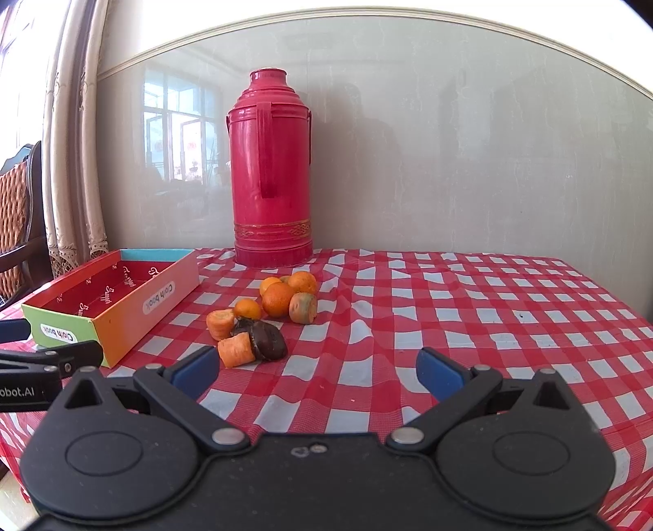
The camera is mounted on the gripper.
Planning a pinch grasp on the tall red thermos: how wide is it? approximately 14.2 cm
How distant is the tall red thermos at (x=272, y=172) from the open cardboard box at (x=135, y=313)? approximately 29.4 cm
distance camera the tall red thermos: approximately 45.8 cm
